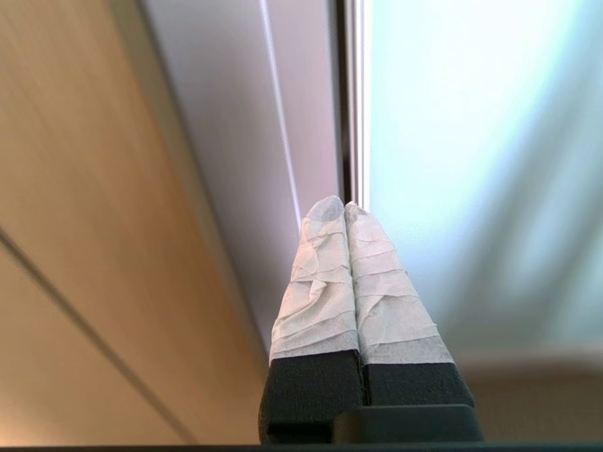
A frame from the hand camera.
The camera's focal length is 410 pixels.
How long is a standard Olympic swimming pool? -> A standard Olympic swimming pool is 50 metres long.
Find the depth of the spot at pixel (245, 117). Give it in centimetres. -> 36.3
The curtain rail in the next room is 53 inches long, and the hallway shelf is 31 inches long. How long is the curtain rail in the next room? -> The curtain rail in the next room is 53 inches long.
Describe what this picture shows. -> A gripper with two closed, tape-wrapped fingers points toward a grey vertical frame, with a wood-look surface on the left and a bright, pale translucent-looking panel on the right.
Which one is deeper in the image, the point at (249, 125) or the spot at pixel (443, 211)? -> spot at pixel (443, 211)
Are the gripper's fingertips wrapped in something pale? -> Yes, both fingertips are wrapped in a whitish tape-like material.
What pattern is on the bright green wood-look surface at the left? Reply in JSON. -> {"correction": "The wood-look surface at the left is not bright green; it is a light brown or tan colour.", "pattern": "plain wood-look finish with a dark line across it"}
